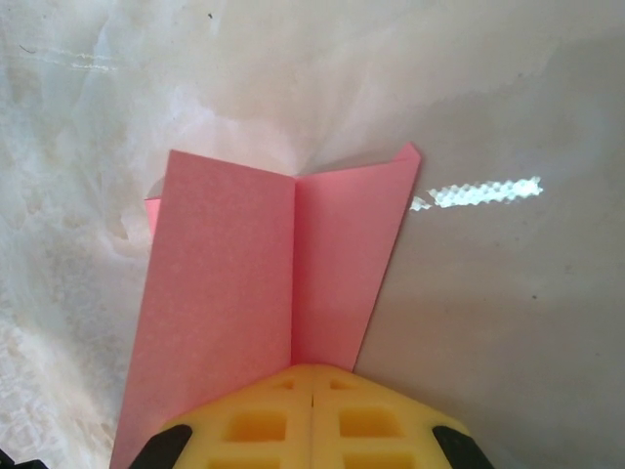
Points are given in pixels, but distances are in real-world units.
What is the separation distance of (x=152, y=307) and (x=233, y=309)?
0.016m

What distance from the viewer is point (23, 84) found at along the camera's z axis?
0.148 m

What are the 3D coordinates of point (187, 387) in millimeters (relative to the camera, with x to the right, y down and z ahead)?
(-22, 26, 67)

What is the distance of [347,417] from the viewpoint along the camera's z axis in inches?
2.75

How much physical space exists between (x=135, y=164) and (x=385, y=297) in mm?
87

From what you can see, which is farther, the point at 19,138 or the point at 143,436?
the point at 19,138

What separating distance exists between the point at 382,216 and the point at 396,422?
0.121 feet

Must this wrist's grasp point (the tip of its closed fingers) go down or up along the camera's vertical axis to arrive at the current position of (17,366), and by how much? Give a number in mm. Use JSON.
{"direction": "down", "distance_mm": 51}

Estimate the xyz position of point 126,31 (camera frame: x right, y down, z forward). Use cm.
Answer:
(-5.1, -5.7, 10.4)

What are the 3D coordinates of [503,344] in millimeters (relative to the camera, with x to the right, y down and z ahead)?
(33, 18, 66)

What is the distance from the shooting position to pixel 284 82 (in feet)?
0.258

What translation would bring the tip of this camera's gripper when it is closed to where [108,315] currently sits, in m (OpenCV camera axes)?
(-0.083, -0.004, 0.061)

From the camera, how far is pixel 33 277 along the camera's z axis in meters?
0.195

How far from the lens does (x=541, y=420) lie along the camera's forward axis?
0.215 ft

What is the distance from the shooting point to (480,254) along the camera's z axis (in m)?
0.065

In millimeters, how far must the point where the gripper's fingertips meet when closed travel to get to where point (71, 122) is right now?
121

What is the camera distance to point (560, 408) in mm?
63

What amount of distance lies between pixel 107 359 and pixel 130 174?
0.298ft

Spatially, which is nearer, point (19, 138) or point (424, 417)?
point (424, 417)

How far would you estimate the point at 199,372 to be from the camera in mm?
69

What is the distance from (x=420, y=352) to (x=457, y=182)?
0.112ft

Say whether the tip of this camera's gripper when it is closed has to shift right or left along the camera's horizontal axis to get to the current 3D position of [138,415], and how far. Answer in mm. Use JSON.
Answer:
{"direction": "left", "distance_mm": 29}

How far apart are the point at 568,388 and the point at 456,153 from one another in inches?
1.67

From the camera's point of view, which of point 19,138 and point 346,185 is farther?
point 19,138

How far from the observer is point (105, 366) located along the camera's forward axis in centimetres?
16.8
